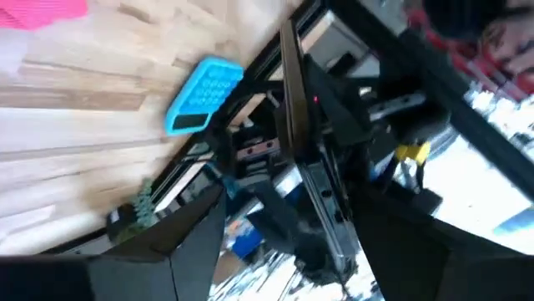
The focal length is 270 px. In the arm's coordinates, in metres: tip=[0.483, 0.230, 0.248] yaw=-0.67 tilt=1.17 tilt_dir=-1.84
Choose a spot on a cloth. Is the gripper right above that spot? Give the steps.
Cloth: pixel (42, 12)
Spot straight below the gripper: above the picture
Error right in the picture ≈ -0.040 m
Error up in the picture ≈ -0.078 m
Picture right, in the arm's axes = (cos(yaw), sin(yaw)) = (cos(-0.67), sin(-0.67)) = (0.784, -0.621)
Picture up, in the arm's axes = (-sin(yaw), cos(yaw)) = (0.621, 0.784)
Move = error right × picture right + error up × picture up = -0.040 × (0.784, -0.621) + (-0.078) × (0.621, 0.784) = (-0.080, -0.036) m
Target = tip + move = (0.483, 0.230) + (-0.080, -0.036) = (0.403, 0.194) m
Distance to move = √((-0.080)² + (-0.036)²) = 0.088 m
Lined up (within 0.02 m)? 0.088 ≥ 0.02, so no
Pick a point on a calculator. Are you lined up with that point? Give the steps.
Calculator: pixel (204, 94)
Spot straight below the gripper: above the picture
Error right in the picture ≈ 0.040 m
Error up in the picture ≈ -0.333 m
Picture right, in the arm's axes = (cos(yaw), sin(yaw)) = (cos(-0.67), sin(-0.67)) = (0.784, -0.621)
Picture up, in the arm's axes = (-sin(yaw), cos(yaw)) = (0.621, 0.784)
Move = error right × picture right + error up × picture up = 0.040 × (0.784, -0.621) + (-0.333) × (0.621, 0.784) = (-0.175, -0.286) m
Target = tip + move = (0.483, 0.230) + (-0.175, -0.286) = (0.308, -0.056) m
Distance to move = √((-0.175)² + (-0.286)²) = 0.335 m
Lined up (within 0.02 m)? 0.335 ≥ 0.02, so no
